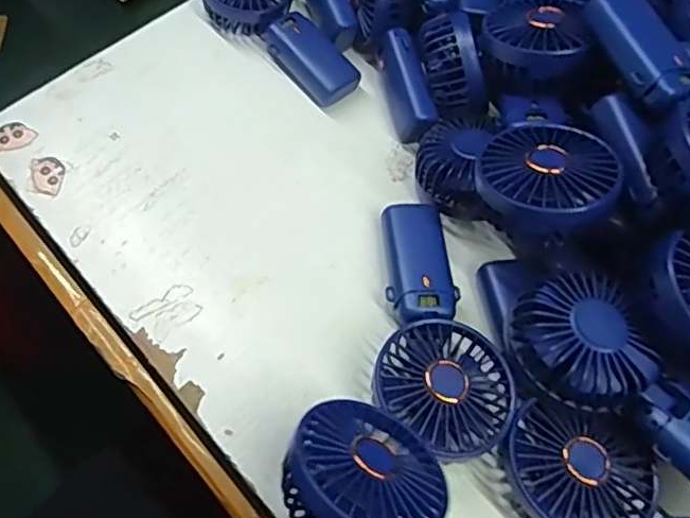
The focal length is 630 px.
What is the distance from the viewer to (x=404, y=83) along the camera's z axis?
524mm

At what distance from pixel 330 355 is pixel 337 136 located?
7.39 inches

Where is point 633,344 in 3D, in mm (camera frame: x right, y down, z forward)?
(169, 48, 409)

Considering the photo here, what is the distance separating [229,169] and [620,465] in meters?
0.341

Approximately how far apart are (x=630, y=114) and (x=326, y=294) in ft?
0.787

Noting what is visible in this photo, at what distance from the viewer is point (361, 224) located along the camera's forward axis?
1.671 feet

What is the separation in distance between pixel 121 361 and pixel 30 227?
0.466 ft

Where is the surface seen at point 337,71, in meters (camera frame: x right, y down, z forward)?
(-0.008, -0.164, 0.541)

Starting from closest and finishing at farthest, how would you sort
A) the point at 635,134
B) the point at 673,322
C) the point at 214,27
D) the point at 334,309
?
the point at 673,322
the point at 635,134
the point at 334,309
the point at 214,27

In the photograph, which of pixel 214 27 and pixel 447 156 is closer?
pixel 447 156

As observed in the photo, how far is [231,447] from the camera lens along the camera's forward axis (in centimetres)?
42.9

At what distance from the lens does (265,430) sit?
17.23 inches

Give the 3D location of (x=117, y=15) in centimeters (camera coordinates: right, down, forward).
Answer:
(-23.6, -25.1, 60.6)

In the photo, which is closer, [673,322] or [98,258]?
[673,322]

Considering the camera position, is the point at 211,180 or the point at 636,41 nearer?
the point at 636,41

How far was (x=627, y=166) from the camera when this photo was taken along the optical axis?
1.377 ft

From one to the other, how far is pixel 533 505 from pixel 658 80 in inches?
10.50

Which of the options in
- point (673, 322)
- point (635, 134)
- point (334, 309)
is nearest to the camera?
point (673, 322)

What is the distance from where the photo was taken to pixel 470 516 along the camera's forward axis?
0.439 m

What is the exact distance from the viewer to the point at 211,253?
480mm

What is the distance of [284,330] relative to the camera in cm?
46.9

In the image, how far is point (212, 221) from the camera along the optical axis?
1.609ft

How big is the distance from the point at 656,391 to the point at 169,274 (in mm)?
330
